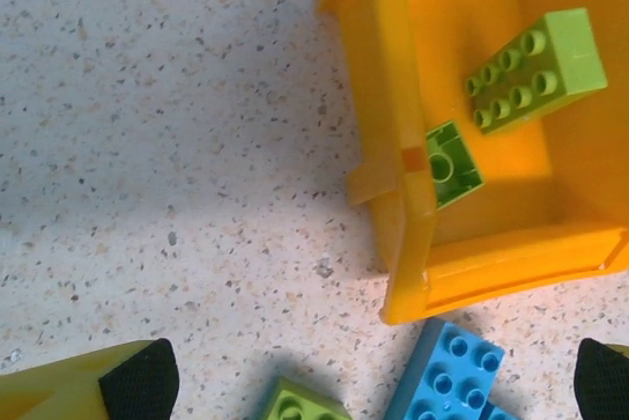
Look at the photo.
Q: Panning which way, left or right, would be a mistake if you want the square lime brick @ (456, 175) centred in the shot?
A: Left.
Q: When a scanner sweeps this picture from top to bottom, does it reach the square lime brick @ (456, 175) earlier than the lime green brick @ (548, 67)?
A: No.
Q: Sliding the camera sideways to get the square lime brick @ (456, 175) out of the shot quickest, which way should it move, left or right?
A: Left.
Q: If this photo were printed across a two-page spread, which page would the blue brick @ (441, 397) be on, left or right?
A: Right.
Q: Sorting the image centre and the yellow bin @ (597, 183) by x ascending, which comes first, the object or the centre?
A: The centre.
Q: Which way does the blue brick @ (441, 397) slide in the picture if it's pulled away from the lime green brick @ (548, 67), right or left?
A: Left.
